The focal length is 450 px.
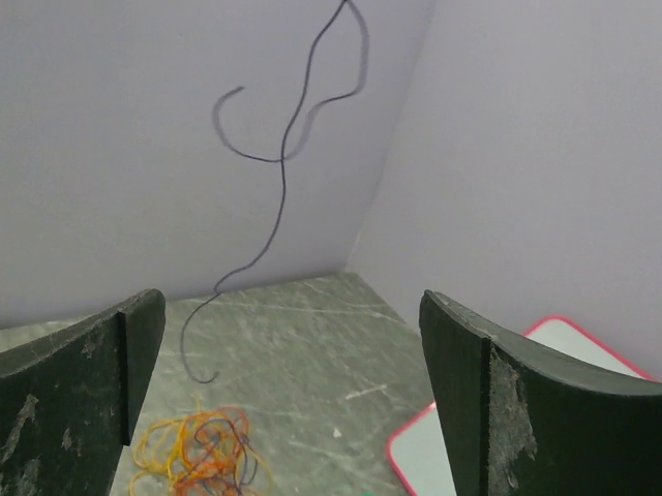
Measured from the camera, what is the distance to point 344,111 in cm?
76.7

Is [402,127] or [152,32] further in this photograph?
[402,127]

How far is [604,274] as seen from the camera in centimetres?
58.6

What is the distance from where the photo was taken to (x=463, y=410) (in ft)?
0.357

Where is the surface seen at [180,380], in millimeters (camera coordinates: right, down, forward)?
(-208, 184, 610)

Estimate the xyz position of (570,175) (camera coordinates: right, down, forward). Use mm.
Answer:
(317, -97, 608)

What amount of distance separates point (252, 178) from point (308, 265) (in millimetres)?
255

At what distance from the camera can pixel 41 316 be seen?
2.131 feet

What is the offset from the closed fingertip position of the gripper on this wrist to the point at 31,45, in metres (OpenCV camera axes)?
(-0.318, -0.242, 0.326)

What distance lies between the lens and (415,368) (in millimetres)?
757

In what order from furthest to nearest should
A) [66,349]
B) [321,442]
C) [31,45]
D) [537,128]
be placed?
[537,128] > [321,442] > [31,45] > [66,349]

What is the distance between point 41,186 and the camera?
557mm

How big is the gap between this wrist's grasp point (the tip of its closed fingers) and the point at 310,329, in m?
0.639

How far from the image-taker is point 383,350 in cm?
77.5

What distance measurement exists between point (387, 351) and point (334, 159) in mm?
352

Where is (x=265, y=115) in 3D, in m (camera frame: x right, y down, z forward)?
(-0.102, -0.204, 0.685)

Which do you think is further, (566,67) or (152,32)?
(566,67)

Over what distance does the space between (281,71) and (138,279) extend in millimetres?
397

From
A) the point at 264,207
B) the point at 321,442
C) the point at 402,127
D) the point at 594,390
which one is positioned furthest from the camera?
the point at 402,127

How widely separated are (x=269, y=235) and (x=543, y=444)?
0.765 meters

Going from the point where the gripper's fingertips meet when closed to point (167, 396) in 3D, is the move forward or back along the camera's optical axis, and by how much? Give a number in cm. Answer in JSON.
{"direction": "forward", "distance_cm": 43.6}

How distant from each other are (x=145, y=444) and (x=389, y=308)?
0.513 metres

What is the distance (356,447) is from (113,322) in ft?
1.803

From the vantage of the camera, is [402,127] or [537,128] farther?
[402,127]

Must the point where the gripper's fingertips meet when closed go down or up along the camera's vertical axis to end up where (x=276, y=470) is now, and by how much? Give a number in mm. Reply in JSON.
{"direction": "down", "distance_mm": 250}

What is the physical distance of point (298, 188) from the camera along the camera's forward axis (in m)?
0.802

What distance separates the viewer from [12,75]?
47.9 cm
